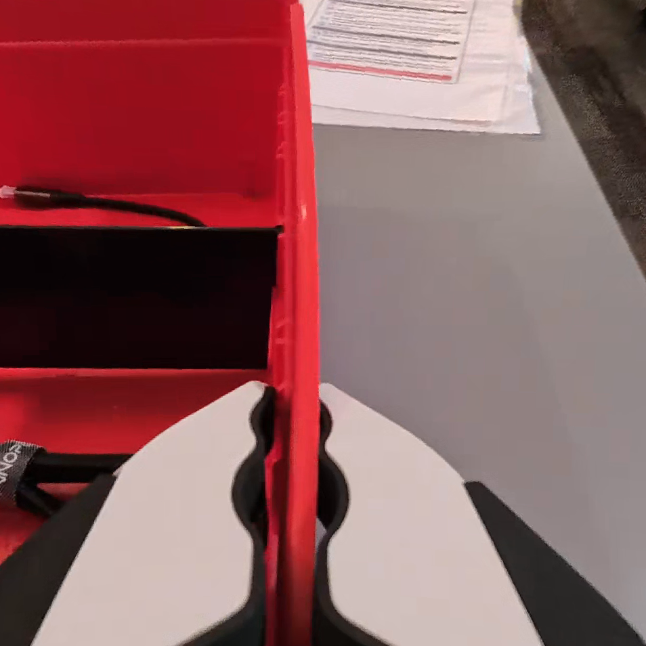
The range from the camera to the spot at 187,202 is 12.8 inches.
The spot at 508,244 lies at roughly 12.3 inches from the camera.
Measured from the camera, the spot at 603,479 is 8.4 inches away.
